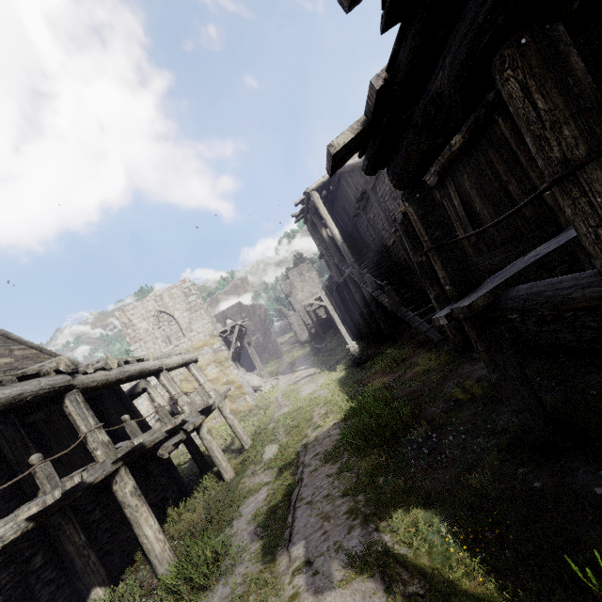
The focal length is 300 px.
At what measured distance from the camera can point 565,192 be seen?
2.19m

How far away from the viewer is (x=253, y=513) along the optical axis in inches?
256

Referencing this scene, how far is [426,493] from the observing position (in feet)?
15.1

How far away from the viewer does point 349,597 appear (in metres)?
3.37

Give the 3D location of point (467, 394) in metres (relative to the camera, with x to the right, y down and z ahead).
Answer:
(3.83, 2.14, 6.90)

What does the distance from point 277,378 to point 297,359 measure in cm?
589

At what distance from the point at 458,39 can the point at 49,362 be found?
9378mm

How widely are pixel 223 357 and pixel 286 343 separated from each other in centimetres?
3410

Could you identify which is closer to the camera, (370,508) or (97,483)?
(370,508)

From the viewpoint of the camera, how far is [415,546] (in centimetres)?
361

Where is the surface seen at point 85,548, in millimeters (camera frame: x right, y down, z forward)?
(-5040, 5787, 7027)

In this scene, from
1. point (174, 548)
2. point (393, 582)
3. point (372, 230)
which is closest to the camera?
point (393, 582)

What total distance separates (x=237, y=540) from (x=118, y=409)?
751cm

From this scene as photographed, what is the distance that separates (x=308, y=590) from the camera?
3824mm

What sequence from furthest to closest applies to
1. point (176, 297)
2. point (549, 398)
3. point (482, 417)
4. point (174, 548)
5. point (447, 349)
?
1. point (176, 297)
2. point (447, 349)
3. point (174, 548)
4. point (482, 417)
5. point (549, 398)

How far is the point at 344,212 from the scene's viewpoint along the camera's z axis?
67.9 ft

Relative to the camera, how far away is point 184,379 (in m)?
22.6

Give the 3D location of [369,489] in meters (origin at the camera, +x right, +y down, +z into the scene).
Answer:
(1.09, 3.01, 4.80)

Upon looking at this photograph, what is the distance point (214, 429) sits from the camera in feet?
72.7

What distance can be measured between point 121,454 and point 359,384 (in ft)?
29.8

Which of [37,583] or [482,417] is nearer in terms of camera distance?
[482,417]

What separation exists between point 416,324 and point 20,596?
13439 millimetres

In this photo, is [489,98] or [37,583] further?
[37,583]
